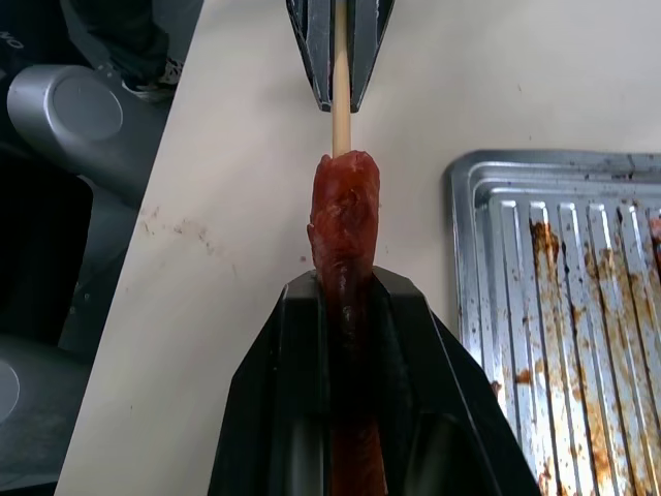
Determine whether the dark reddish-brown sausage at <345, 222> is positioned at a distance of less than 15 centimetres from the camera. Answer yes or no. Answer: yes
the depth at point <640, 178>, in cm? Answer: 16.2 centimetres
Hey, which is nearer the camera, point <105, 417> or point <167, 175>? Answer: point <105, 417>
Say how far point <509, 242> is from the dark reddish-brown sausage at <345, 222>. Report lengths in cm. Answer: 10.6 centimetres
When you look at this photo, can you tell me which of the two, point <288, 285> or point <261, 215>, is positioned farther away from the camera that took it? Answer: point <261, 215>
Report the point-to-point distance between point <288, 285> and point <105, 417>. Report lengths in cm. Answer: 11.4 centimetres
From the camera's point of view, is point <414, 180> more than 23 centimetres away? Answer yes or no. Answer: no
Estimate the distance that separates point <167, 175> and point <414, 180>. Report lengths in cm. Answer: 11.2 centimetres
